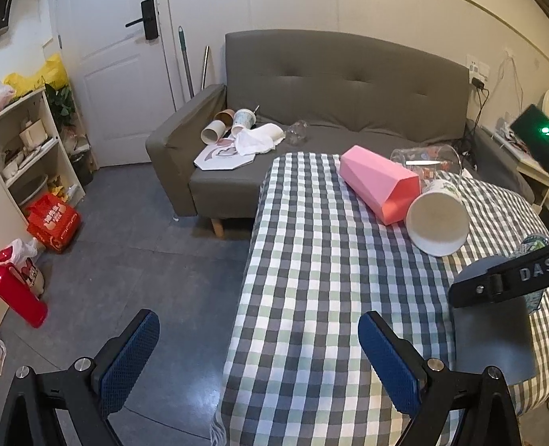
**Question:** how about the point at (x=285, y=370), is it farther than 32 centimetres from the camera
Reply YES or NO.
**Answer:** NO

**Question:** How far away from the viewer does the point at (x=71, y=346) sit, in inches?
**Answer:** Looks like 22.9 inches.

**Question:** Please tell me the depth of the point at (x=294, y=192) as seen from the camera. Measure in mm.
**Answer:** Roughly 307 millimetres from the viewpoint.

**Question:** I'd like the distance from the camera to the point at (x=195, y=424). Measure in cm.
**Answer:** Approximately 48.4 centimetres.

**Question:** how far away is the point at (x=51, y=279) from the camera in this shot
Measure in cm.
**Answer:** Approximately 78.2 centimetres.

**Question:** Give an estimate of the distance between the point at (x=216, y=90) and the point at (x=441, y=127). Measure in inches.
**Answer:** The distance is about 41.5 inches.

